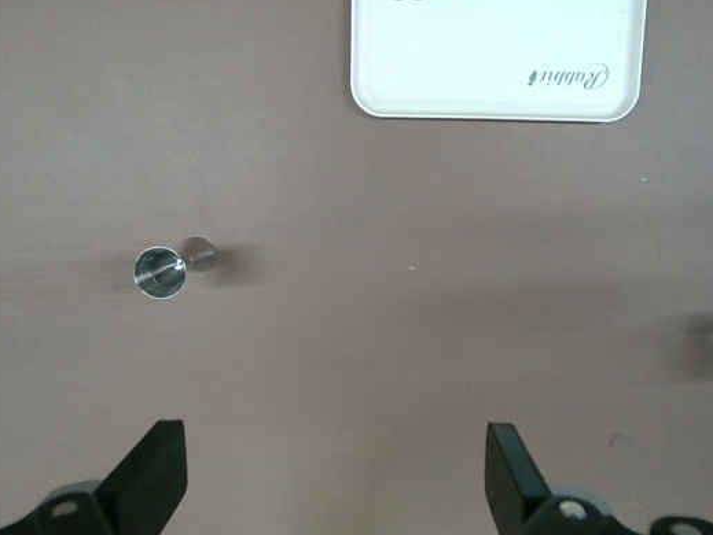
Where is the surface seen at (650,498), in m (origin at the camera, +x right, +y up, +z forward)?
(0.359, -0.283, 0.643)

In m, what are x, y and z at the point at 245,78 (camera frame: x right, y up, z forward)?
(-0.118, 0.200, 0.560)

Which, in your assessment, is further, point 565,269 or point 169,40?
point 565,269

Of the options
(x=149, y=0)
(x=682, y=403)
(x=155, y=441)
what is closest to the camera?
(x=155, y=441)

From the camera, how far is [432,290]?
59.9cm

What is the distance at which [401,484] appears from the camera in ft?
2.095

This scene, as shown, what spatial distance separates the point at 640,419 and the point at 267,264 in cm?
47.6

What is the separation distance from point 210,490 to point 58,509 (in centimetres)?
58.0

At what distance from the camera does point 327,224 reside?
58.6 cm

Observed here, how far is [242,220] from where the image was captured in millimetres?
585

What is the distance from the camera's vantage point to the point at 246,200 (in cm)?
58.2

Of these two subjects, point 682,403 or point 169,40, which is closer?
point 169,40

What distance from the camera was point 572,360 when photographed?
0.613 m

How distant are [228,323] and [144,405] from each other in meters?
0.140

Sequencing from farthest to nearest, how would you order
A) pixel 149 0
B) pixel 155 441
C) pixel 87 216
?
pixel 87 216
pixel 149 0
pixel 155 441

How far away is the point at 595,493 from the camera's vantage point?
642 millimetres

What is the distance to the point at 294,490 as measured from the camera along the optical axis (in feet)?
2.097

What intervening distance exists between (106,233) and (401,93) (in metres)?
0.356

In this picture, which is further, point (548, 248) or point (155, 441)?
point (548, 248)

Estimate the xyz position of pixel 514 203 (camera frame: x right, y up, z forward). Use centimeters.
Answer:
(17.5, 7.1, 58.3)

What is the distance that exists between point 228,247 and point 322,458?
0.271 metres

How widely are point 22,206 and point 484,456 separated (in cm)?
59.4

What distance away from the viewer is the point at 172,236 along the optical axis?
589 millimetres
